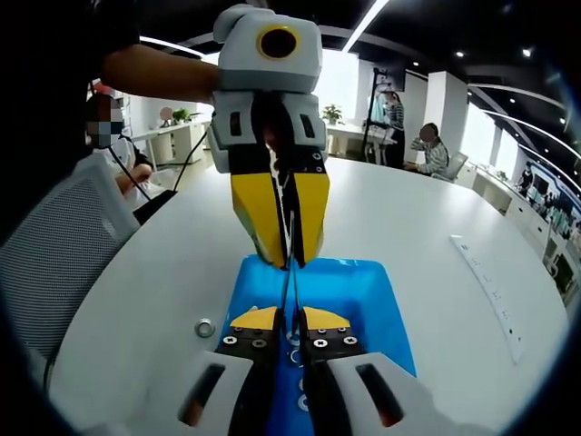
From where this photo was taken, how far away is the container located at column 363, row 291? Approximately 16.5 cm
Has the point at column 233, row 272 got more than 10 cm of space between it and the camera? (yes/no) Yes
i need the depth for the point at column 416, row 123 Approximately 313.4 cm
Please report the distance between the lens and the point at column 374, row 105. Approximately 146.9 cm
